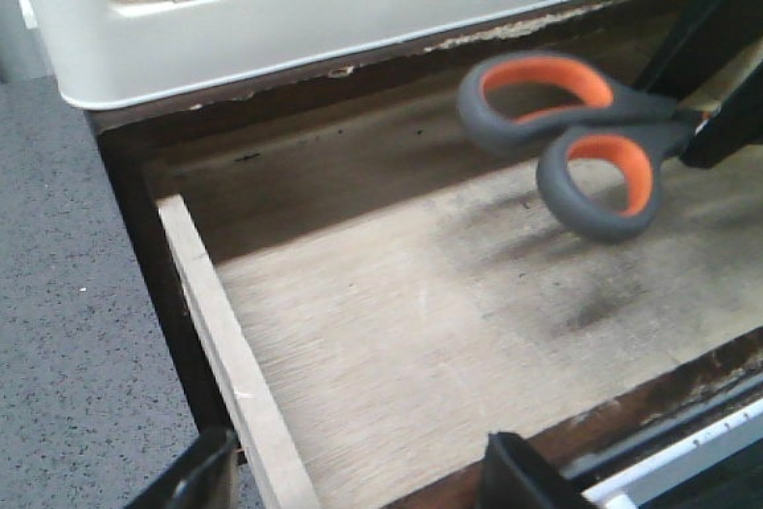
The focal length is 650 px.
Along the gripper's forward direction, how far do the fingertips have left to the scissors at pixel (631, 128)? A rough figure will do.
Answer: about 5 inches
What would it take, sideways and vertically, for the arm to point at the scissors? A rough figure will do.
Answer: 4 inches right, 2 inches up
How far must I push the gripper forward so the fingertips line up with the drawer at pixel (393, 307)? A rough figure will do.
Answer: about 6 inches
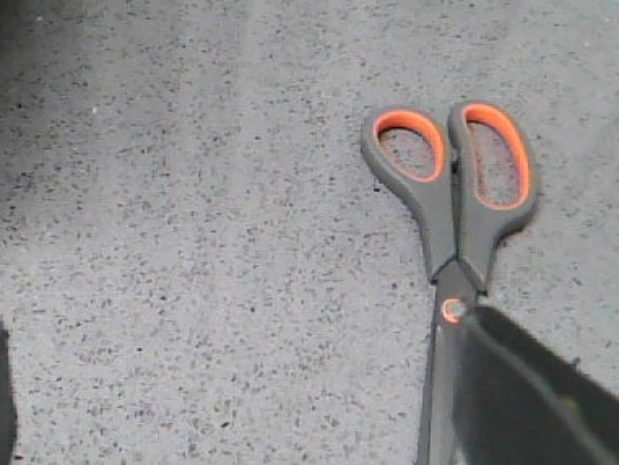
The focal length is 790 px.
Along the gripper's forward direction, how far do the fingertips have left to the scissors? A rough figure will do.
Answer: about 8 inches
